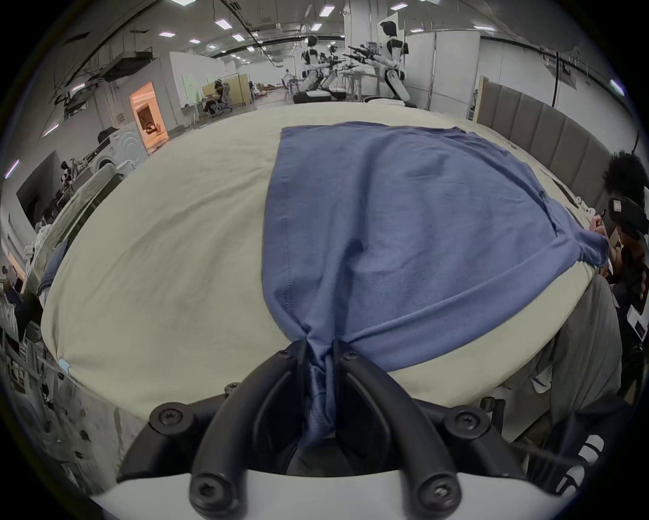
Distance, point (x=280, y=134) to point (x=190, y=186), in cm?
About 21.5 cm.

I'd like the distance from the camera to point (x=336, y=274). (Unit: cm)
About 16.0 cm.

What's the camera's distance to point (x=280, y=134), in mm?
About 344 mm.

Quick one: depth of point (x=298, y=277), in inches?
About 6.4 in.

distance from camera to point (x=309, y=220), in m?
About 0.180 m.

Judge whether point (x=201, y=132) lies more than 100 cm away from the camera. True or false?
False.

